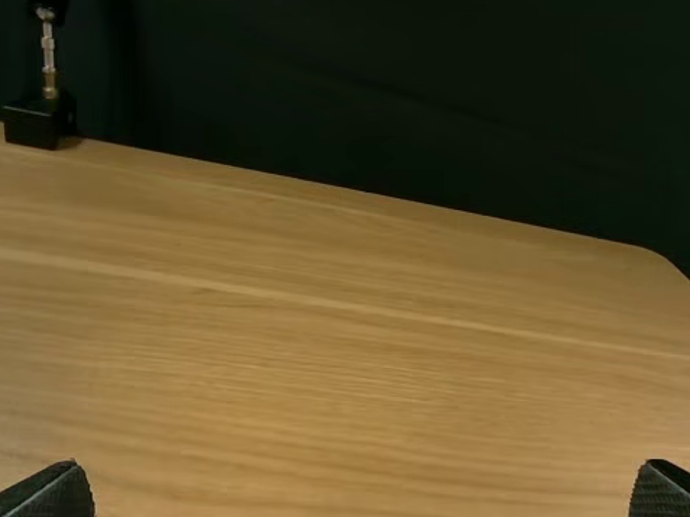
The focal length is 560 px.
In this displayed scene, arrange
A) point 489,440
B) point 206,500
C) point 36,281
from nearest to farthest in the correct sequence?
point 206,500, point 489,440, point 36,281

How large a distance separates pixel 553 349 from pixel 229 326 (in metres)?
0.248

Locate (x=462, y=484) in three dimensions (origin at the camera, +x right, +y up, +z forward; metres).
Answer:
(0.064, -0.123, 0.296)

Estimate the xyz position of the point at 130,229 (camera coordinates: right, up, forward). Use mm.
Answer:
(-170, 23, 451)

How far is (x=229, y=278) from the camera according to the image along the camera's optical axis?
1.383 ft

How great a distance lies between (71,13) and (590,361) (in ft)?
2.093

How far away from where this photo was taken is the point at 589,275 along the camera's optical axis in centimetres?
56.7

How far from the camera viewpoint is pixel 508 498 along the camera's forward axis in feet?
0.965

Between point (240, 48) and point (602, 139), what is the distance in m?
0.441

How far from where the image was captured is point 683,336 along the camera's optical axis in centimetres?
50.0

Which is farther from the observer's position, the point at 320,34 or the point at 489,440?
the point at 320,34

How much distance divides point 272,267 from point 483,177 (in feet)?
1.184

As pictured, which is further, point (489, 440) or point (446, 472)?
point (489, 440)

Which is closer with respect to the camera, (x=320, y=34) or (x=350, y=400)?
(x=350, y=400)

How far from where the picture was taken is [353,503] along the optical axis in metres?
0.272

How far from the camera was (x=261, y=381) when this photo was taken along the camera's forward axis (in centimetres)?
33.4

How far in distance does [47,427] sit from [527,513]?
0.250 metres

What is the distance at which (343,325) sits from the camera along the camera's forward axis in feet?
1.318

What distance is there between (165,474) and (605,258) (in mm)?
524

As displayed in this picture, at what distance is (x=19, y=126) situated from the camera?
1.755 feet

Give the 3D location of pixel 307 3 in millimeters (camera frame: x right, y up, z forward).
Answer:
(-41, 277, 624)

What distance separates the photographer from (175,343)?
347 mm

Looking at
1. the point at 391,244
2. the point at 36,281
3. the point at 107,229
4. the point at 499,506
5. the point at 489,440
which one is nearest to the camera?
the point at 499,506
